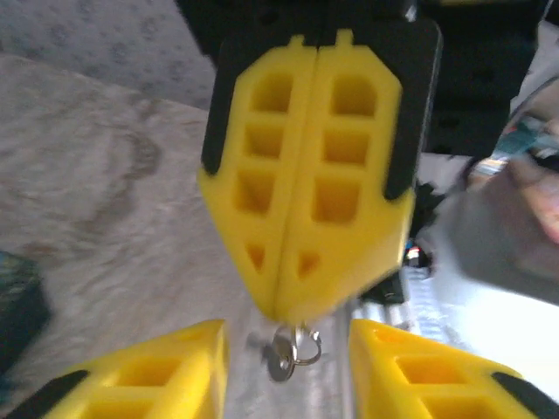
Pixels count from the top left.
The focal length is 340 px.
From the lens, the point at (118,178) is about 488 millimeters away.
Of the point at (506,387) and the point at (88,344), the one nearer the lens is the point at (506,387).
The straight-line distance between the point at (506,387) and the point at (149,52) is 770 millimeters.
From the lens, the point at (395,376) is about 62 millimeters away.
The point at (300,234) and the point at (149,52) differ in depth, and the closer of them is the point at (300,234).
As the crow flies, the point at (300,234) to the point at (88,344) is 343 millimeters.
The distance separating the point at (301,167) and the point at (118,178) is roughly 479 millimeters.
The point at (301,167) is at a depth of 76 millimeters.
